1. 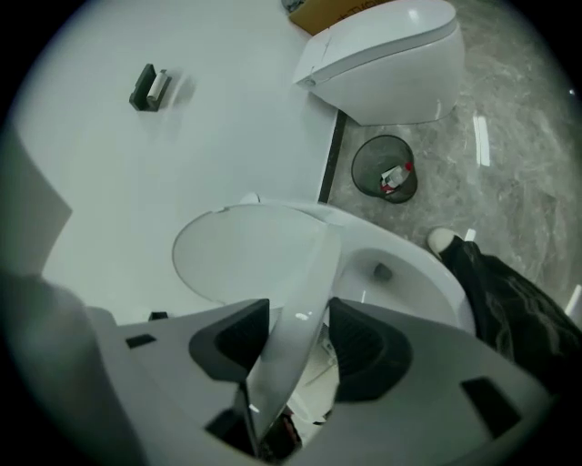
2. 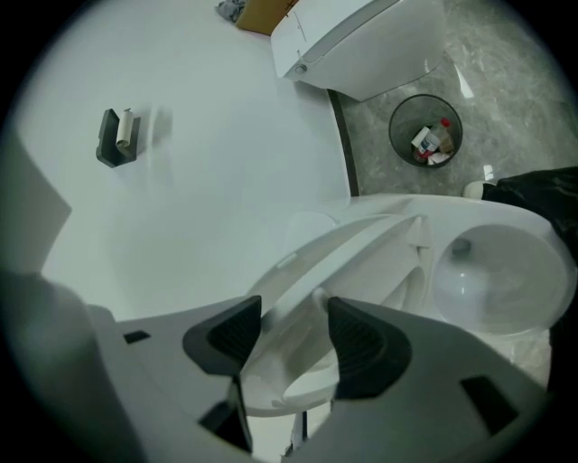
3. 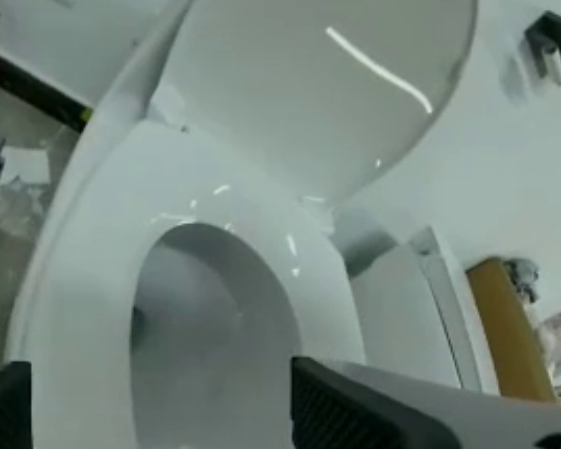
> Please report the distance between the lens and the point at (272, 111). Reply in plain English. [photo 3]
It's 38.7 centimeters away.
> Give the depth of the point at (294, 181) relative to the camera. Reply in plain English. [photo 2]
It's 55.8 centimeters away.
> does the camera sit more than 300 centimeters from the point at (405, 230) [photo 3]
No
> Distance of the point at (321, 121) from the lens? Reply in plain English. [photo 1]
70.4 centimeters.
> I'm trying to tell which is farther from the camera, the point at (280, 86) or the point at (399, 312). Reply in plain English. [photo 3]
That would be the point at (399, 312).
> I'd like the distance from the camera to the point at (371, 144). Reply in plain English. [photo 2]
Approximately 61.2 centimeters.
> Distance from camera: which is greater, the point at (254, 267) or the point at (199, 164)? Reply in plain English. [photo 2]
The point at (254, 267) is deeper.
